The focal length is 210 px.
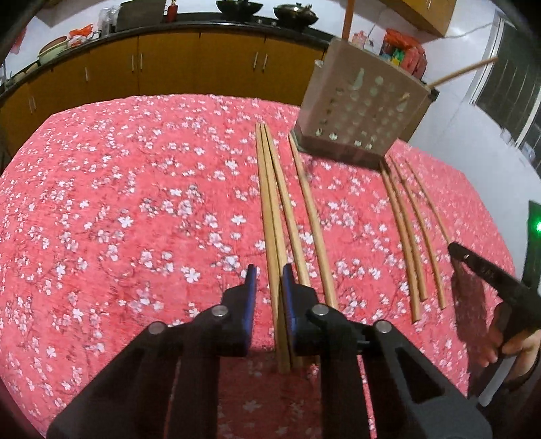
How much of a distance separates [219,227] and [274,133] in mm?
161

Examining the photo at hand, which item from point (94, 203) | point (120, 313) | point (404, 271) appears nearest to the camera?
point (120, 313)

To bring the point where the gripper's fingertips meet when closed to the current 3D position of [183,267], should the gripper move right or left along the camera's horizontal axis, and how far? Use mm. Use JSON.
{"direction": "left", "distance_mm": 57}

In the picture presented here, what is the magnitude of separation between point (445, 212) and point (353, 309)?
0.287 meters

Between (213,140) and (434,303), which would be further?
(213,140)

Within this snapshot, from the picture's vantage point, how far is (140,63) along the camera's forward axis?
0.790 metres

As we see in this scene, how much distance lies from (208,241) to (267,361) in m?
0.091

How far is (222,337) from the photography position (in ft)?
0.210

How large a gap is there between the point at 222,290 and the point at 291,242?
0.210 ft

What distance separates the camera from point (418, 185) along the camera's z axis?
0.934ft

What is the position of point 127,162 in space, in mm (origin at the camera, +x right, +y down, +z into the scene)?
(-145, -59, 171)

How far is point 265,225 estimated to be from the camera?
0.530 ft

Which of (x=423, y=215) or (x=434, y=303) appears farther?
(x=423, y=215)

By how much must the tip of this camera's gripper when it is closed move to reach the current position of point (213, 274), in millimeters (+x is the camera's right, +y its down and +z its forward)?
(-37, 1, 1)

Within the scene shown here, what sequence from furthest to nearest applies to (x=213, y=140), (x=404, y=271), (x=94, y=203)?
(x=213, y=140) > (x=404, y=271) > (x=94, y=203)

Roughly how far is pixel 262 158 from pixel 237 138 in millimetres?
46

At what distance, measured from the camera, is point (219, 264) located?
136 mm

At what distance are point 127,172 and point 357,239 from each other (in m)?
0.228

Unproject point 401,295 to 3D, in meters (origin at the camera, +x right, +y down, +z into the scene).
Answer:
(0.119, 0.068, 0.151)

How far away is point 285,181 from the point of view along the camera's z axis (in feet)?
0.661

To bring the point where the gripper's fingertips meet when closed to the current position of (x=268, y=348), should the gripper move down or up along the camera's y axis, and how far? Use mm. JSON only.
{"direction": "down", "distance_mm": 43}

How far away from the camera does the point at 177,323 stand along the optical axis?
0.346 feet

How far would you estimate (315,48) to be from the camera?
3.054ft

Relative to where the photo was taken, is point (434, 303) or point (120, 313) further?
point (434, 303)

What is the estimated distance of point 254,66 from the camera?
100.2 centimetres

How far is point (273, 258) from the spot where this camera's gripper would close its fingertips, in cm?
1.7

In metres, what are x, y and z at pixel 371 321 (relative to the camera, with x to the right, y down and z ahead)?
(0.078, 0.078, 0.132)
